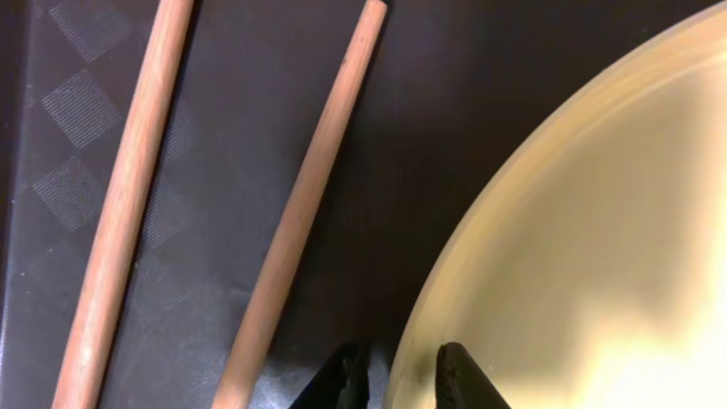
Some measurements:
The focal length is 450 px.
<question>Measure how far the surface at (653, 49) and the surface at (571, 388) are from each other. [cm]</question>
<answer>About 7.1 centimetres, straight-line.</answer>
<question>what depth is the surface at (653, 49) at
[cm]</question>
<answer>About 8.2 centimetres.</answer>
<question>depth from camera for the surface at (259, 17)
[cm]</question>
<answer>The depth is 8.8 centimetres.</answer>
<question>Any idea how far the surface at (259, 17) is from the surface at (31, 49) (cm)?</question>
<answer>Somewhere around 4.4 centimetres.</answer>
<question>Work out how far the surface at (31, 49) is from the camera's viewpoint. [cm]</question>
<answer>It's about 9.0 centimetres away.</answer>
